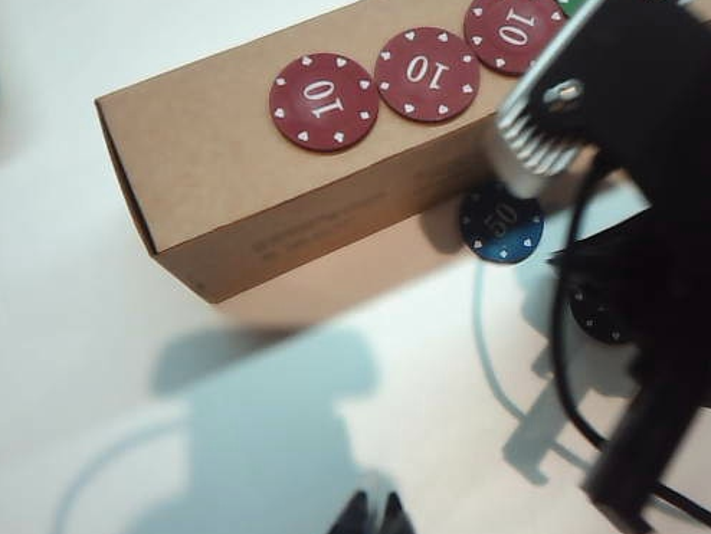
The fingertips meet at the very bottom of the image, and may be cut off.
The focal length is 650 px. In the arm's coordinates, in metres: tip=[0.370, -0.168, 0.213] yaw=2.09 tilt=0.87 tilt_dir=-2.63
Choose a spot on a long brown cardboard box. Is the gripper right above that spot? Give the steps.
Long brown cardboard box: at (238, 169)
Spot straight below the gripper: (406, 510)
Error right in the image ≈ -0.061 m
Error up in the image ≈ 0.110 m
Image right, in the arm's axes = (cos(yaw), sin(yaw)) = (cos(2.09), sin(2.09)) = (-0.496, 0.868)
Image up, in the arm's axes = (-sin(yaw), cos(yaw)) = (-0.868, -0.496)
Move = error right × image right + error up × image up = -0.061 × (-0.496, 0.868) + 0.110 × (-0.868, -0.496) = (-0.065, -0.108) m
Goal = tip + move = (0.370, -0.168) + (-0.065, -0.108) = (0.305, -0.276) m
Length of the move = √((-0.065)² + (-0.108)²) = 0.126 m
Lined up (within 0.02 m)? 0.126 ≥ 0.02, so no
